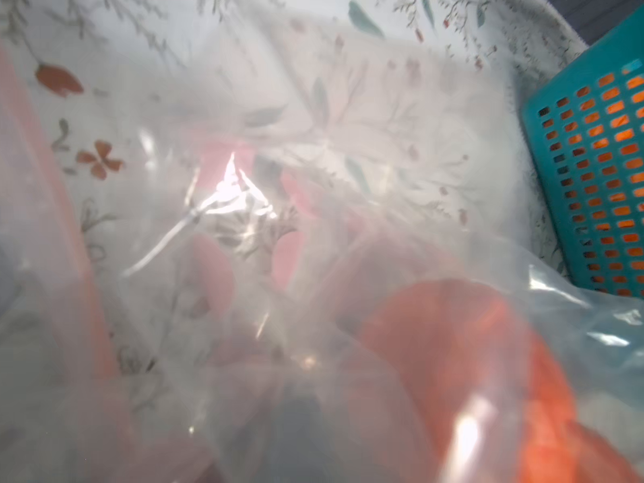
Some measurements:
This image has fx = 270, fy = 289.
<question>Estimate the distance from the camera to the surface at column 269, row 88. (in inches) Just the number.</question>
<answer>4.9</answer>
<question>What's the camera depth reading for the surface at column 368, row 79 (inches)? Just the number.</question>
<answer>6.6</answer>
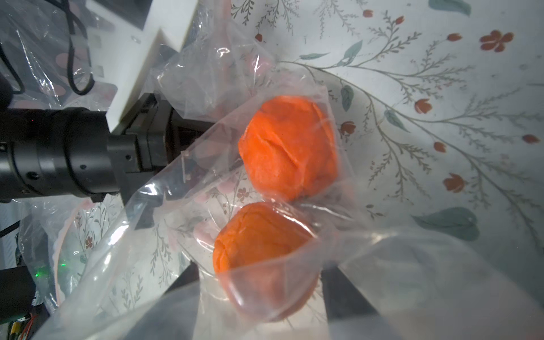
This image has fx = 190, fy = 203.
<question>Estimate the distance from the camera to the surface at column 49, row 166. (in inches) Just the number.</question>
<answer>4.6</answer>
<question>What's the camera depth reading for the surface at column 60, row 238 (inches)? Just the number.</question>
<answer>11.4</answer>
